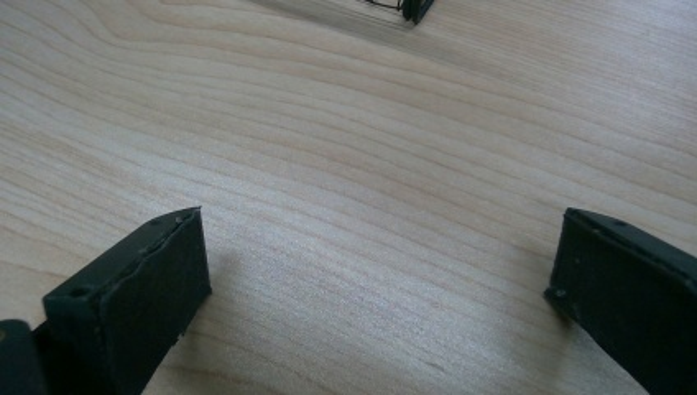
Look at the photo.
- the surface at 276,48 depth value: 14.2 cm.
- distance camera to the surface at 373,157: 12.0 cm.
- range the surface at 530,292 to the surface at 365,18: 12.1 cm.
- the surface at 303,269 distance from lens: 10.4 cm.
